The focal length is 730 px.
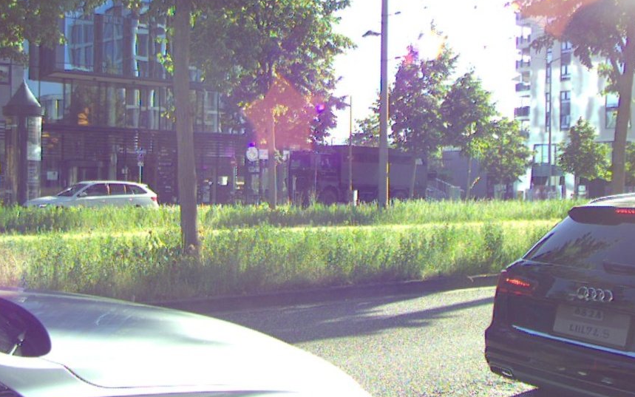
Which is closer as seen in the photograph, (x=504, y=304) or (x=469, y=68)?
(x=504, y=304)

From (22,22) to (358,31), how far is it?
46.1ft

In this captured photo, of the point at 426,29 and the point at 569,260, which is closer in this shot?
the point at 569,260

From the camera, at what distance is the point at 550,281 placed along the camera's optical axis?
16.0ft

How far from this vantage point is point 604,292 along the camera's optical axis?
14.7 feet

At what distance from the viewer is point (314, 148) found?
4259cm

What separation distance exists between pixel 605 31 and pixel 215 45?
32.0 feet

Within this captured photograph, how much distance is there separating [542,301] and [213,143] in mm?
48879

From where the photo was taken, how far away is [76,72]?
44.8 m

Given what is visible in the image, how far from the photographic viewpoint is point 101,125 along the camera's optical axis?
46319 millimetres

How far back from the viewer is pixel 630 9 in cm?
1506

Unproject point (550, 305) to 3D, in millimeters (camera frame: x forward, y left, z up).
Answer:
(4842, -1386, -624)

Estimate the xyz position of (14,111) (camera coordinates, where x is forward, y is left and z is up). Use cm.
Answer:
(2738, 1206, 335)

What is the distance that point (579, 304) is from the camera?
4665mm

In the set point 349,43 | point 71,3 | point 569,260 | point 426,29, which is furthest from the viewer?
point 426,29

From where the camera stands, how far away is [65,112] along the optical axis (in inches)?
2170

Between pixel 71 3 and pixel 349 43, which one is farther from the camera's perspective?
pixel 349 43

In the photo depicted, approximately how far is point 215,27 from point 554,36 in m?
9.86

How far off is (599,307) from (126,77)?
151ft

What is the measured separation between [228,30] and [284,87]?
10.2 feet

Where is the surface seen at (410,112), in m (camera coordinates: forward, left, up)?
(43.38, -5.11, 4.79)

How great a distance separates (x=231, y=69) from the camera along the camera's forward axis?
22.7 meters

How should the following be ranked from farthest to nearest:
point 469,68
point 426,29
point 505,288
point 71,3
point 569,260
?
1. point 426,29
2. point 469,68
3. point 71,3
4. point 505,288
5. point 569,260
